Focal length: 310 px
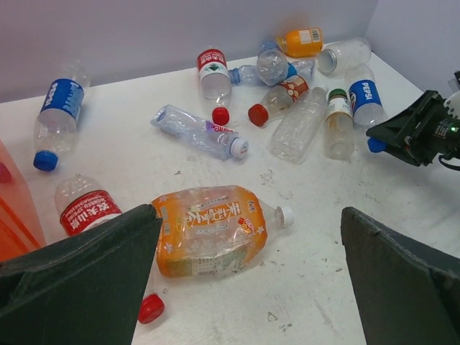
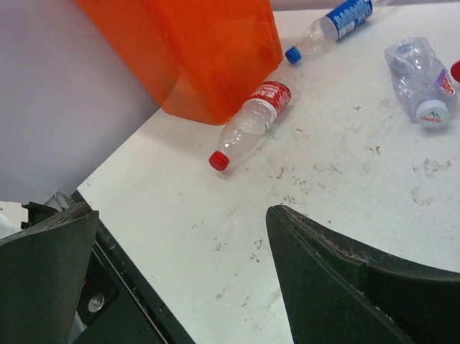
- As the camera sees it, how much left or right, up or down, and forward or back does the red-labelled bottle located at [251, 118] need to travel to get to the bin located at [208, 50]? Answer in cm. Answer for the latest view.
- 7.4 centimeters to the left; 11.7 centimeters up; 0.2 centimeters forward
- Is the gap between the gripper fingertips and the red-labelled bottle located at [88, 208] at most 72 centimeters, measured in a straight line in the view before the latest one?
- yes
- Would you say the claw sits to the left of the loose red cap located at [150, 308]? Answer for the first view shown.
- no
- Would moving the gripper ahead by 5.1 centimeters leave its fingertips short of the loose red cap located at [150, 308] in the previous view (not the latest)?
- no
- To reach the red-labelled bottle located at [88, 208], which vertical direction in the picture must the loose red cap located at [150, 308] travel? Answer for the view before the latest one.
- up
